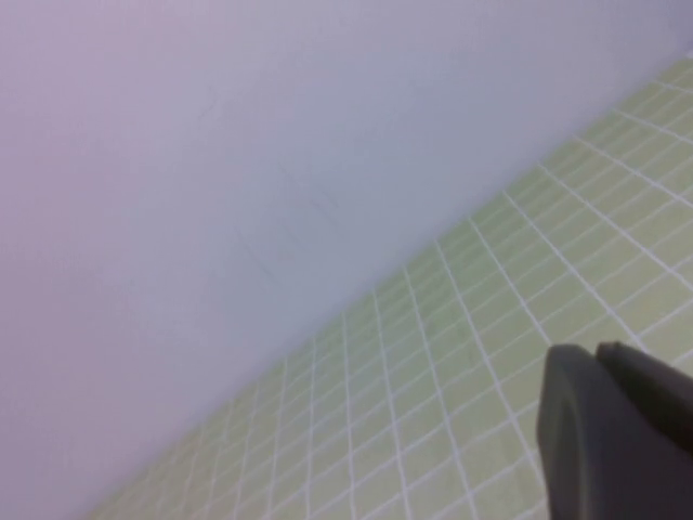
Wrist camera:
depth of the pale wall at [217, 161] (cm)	73.2
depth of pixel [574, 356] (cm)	10.9
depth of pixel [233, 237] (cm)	76.8
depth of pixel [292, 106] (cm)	71.9
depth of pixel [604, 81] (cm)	75.5
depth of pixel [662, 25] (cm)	73.4
